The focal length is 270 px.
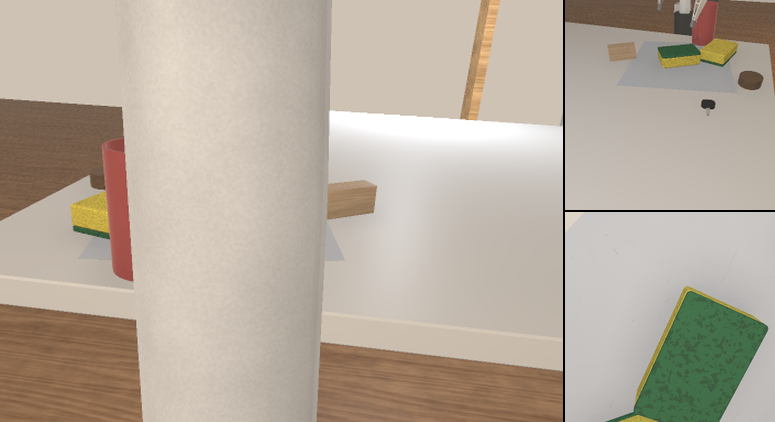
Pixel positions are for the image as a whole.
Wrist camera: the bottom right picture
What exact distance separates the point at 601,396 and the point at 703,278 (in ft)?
0.421

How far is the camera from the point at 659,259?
20.2 cm

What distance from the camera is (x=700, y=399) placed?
0.641 feet

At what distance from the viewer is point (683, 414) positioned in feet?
0.649

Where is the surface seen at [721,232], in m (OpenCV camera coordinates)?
(0.039, -0.064, 0.198)

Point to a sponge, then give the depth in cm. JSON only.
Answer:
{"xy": [699, 361], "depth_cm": 18.8}

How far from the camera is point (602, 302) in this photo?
0.209 meters

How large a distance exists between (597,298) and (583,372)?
0.062 meters

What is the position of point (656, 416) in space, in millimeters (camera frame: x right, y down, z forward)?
(-9, 73, 198)

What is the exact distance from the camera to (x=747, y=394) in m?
0.232

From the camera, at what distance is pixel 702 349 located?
0.186 meters

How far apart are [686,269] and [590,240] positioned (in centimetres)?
7.3

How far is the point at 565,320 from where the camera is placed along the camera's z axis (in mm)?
212

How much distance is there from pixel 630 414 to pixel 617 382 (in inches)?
1.18

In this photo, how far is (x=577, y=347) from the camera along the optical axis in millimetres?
217
